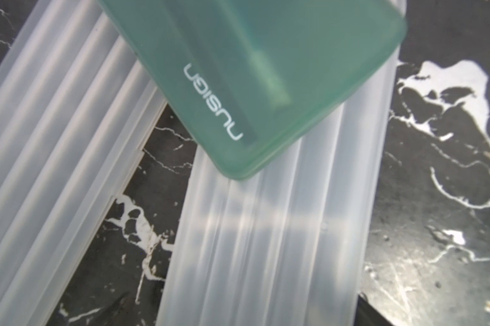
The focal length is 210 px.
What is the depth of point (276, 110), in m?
0.07
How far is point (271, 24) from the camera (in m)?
0.07
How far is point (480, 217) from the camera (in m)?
0.09
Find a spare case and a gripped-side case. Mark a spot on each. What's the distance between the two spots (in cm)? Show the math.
Spare case: pixel (24, 162), depth ≈ 10.2 cm
Gripped-side case: pixel (266, 261), depth ≈ 9.7 cm
Offset in the image plane ≈ 12.2 cm
Depth offset = 10.2 − 9.7 = 0.5 cm
Distance = √(offset in the image plane² + depth offset²) = √(12.2² + 0.5²) = 12.2 cm
